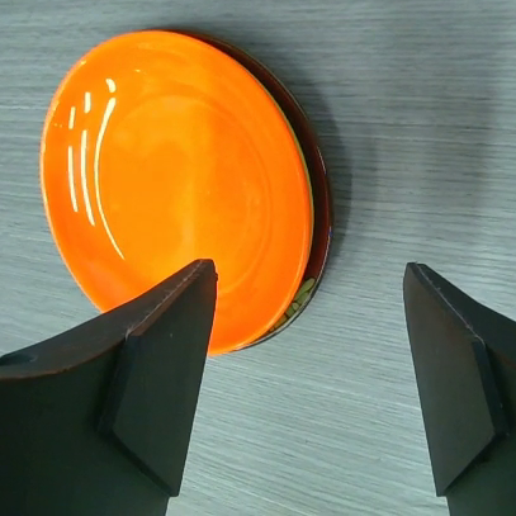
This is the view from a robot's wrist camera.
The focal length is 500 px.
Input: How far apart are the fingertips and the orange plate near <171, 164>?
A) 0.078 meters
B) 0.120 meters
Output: B) 0.120 meters
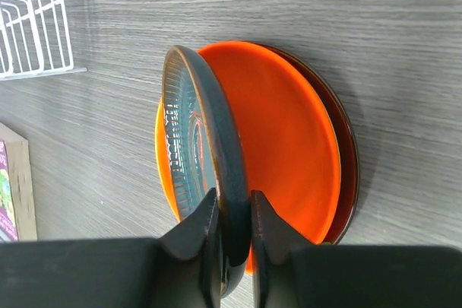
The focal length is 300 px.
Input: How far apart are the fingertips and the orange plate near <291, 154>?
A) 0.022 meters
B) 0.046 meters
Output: B) 0.046 meters
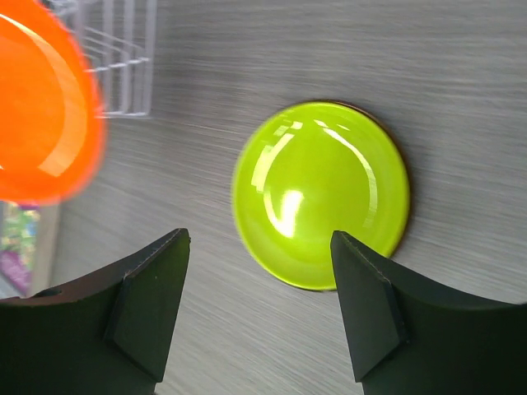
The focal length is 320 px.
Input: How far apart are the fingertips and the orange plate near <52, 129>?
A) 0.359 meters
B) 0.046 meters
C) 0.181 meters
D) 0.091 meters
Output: C) 0.181 meters
